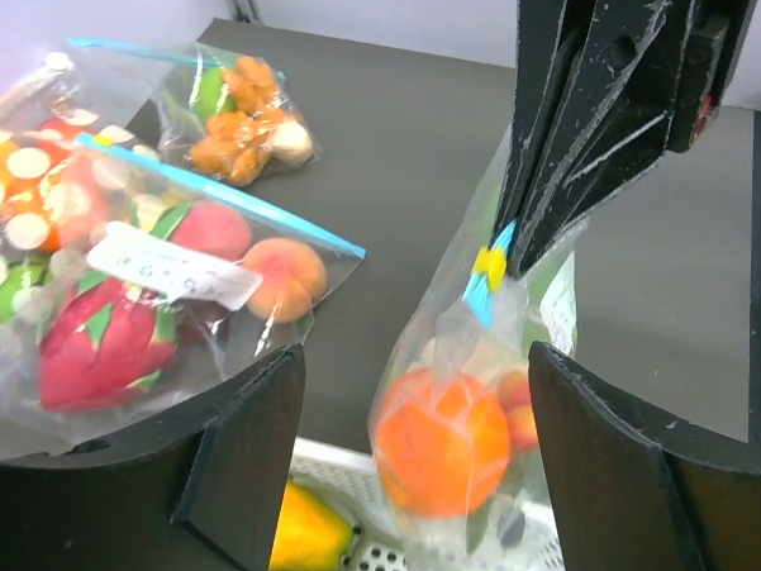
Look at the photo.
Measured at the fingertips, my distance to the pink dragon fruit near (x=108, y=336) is 313 mm.
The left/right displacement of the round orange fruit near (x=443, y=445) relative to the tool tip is 14 mm to the right.
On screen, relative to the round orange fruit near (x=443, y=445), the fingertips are higher.
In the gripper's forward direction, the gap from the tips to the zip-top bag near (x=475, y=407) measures 29 mm.
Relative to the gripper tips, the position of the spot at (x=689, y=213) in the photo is higher.
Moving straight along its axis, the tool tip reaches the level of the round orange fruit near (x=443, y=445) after 16 mm.
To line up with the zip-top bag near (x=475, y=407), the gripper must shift right.
